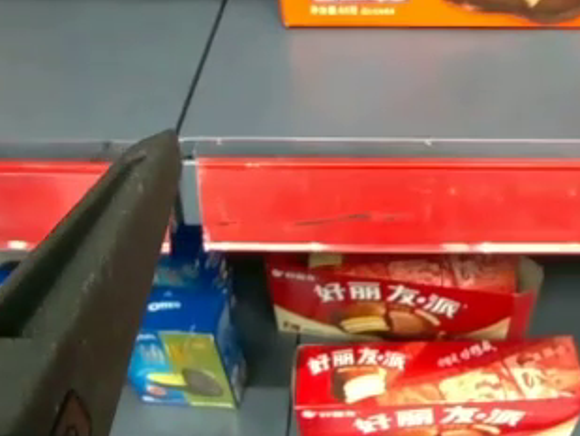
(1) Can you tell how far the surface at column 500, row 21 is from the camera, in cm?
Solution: Estimated at 29.2 cm.
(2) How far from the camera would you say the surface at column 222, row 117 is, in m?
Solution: 0.266 m.
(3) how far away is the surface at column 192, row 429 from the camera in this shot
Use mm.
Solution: 605 mm, roughly.
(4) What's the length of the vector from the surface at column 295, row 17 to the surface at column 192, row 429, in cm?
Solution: Straight line: 43.2 cm.
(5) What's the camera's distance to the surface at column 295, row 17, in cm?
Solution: Roughly 30.8 cm.
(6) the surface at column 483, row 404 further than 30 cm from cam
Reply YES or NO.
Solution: YES
